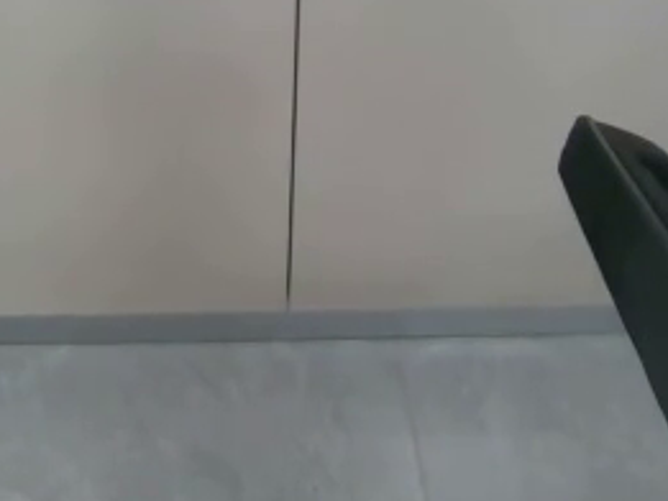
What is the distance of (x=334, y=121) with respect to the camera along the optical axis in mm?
649

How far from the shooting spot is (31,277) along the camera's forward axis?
2.432ft

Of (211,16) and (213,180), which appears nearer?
(211,16)

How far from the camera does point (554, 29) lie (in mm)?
609

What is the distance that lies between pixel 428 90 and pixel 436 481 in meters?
0.381

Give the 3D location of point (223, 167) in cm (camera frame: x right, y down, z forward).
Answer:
(-9.2, -6.8, 67.2)

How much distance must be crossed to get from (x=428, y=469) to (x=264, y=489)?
15.6 cm

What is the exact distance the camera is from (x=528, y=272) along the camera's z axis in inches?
31.35

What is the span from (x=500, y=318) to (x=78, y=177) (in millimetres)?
477

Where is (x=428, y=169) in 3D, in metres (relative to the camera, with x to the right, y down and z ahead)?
(0.073, -0.066, 0.693)

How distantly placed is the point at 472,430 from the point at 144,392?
0.330 m

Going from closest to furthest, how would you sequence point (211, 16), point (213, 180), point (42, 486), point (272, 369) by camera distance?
point (211, 16) → point (213, 180) → point (42, 486) → point (272, 369)

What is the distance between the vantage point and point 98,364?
0.873 meters

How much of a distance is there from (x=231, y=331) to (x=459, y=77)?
0.394m

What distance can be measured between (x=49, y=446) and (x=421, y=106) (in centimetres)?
48.9

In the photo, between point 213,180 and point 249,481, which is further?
point 249,481

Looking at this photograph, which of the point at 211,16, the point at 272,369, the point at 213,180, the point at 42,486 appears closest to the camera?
the point at 211,16

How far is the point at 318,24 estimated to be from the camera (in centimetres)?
58.5

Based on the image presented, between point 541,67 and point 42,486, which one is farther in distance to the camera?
point 42,486

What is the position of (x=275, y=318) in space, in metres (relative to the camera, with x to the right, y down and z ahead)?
(-0.066, 0.071, 0.881)

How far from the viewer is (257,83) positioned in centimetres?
61.5

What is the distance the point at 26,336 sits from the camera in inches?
34.42

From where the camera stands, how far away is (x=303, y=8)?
0.573 metres
